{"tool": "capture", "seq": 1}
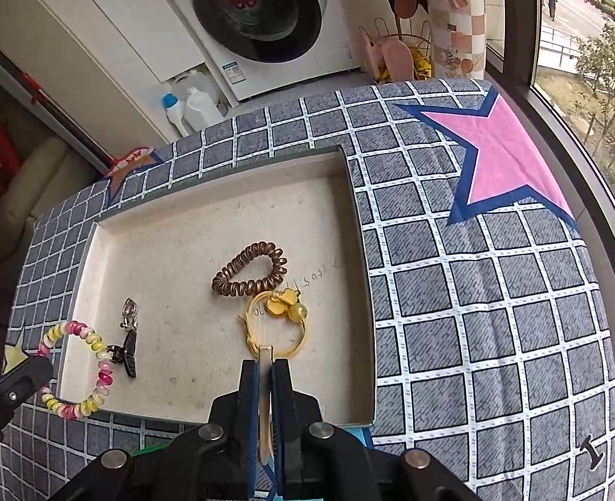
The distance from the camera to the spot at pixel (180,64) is 1.119 m.
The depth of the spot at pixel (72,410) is 0.126 m.
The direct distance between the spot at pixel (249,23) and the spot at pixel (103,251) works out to 1.060 m.
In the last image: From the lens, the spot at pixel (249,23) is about 0.937 m away.
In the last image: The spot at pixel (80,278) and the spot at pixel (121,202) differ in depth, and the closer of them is the spot at pixel (80,278).
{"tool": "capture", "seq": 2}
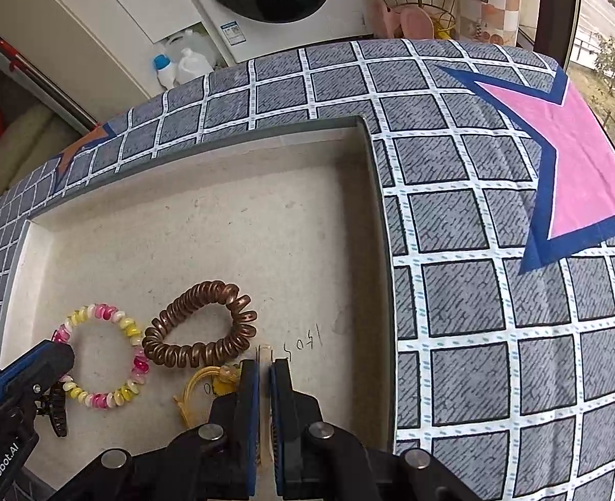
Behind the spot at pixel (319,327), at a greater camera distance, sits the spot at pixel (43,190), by 0.133 m.
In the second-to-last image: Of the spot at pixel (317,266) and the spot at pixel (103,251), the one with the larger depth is the spot at pixel (103,251).
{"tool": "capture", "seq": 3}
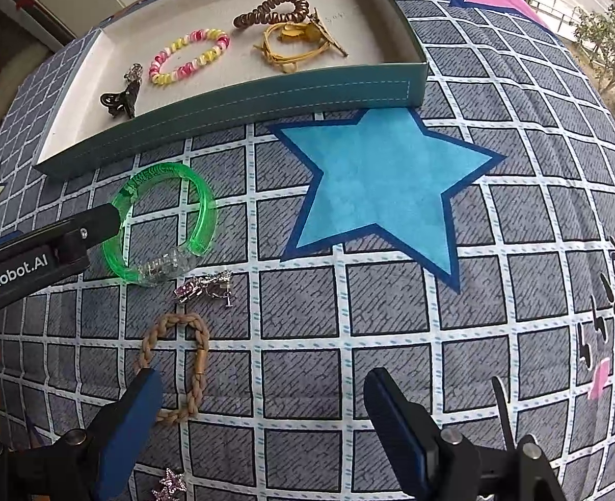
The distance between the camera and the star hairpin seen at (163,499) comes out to 0.118 m.
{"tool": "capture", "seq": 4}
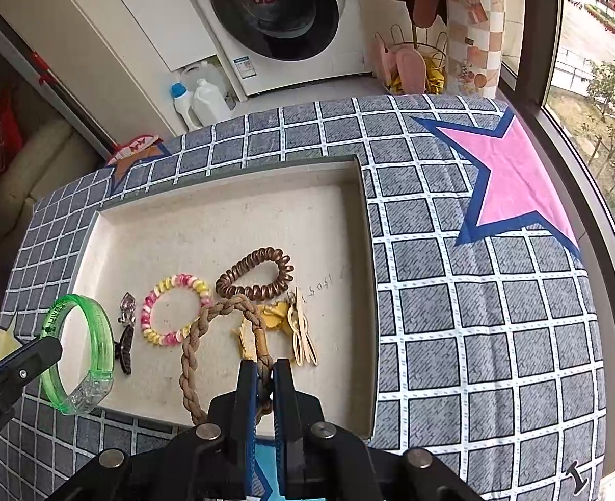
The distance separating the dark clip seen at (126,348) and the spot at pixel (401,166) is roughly 0.297 m.
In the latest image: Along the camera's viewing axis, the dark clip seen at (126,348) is 0.230 m out.
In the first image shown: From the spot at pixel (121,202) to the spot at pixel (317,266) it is 0.289 m.
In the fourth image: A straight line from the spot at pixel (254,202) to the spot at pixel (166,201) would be 0.093 m long.
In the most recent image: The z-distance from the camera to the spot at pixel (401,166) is 0.276 m.
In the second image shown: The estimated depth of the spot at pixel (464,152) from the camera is 0.159 m.
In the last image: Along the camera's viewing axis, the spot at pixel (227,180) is 0.274 m out.
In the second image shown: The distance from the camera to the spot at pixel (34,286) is 0.200 m.
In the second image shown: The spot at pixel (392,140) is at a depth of 0.172 m.
